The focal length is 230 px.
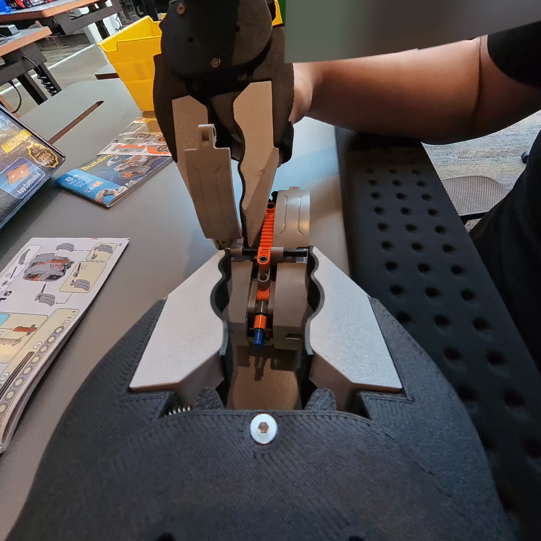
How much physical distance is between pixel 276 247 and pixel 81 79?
14.952ft

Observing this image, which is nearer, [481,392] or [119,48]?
[481,392]

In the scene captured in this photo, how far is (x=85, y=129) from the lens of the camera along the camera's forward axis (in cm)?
43.5

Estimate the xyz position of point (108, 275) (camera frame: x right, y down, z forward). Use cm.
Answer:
(-16.2, 0.5, 22.7)

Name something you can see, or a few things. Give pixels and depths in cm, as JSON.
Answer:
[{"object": "black studded mat", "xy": [424, 234], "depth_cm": 19.3}, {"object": "grey brick assembly", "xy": [288, 292], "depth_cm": 13.6}, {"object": "orange toothed beam", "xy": [268, 225], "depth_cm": 15.8}, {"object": "black axle", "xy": [292, 252], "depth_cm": 14.4}, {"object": "yellow bin", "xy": [132, 58], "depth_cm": 38.0}, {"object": "box", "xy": [17, 164], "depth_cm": 27.4}]

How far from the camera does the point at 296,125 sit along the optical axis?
0.37 meters

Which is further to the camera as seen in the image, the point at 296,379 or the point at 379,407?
the point at 296,379

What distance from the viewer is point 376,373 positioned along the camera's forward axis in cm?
6.5

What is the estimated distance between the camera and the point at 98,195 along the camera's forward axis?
29.6 cm

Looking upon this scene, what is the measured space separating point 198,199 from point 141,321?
0.08 meters

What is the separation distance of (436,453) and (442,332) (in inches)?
4.85

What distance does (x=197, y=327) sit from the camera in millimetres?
80

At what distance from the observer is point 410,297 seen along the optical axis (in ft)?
0.53

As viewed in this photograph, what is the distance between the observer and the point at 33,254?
0.25 m

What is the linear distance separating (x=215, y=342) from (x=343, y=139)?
322 mm

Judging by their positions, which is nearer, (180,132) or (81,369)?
(180,132)

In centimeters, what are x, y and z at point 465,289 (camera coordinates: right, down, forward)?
(14.0, 1.4, 16.3)

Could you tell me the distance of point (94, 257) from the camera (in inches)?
9.46
